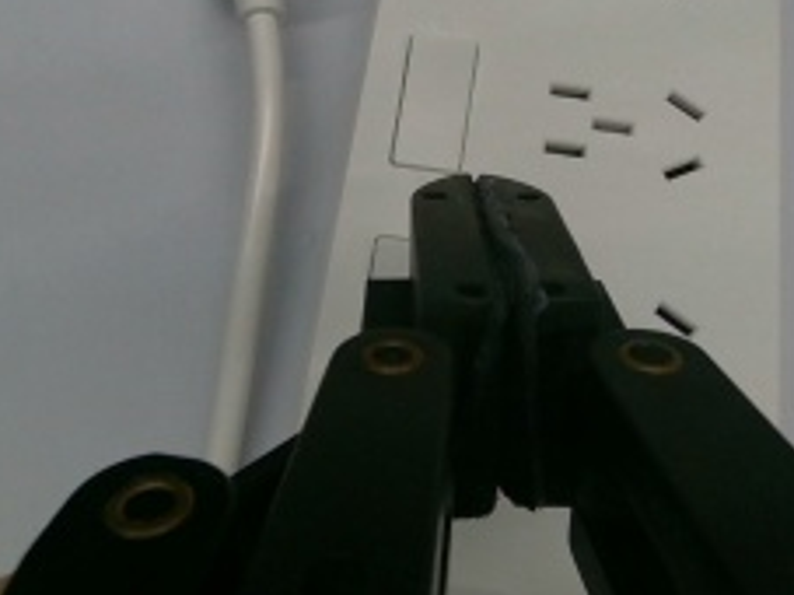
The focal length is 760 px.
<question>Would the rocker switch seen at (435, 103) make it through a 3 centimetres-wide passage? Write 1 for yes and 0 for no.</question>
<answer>1</answer>
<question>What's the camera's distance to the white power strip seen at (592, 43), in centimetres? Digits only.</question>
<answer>16.0</answer>
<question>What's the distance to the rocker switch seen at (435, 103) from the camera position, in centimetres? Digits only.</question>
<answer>15.4</answer>
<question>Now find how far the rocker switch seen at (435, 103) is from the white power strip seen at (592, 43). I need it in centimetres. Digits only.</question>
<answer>3.6</answer>
